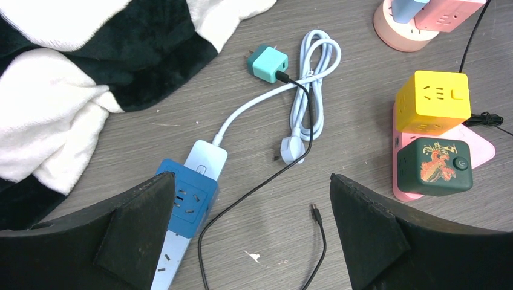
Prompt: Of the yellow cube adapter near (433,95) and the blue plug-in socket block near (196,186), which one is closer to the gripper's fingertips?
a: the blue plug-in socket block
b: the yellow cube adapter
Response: a

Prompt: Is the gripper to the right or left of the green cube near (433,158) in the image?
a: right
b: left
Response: b

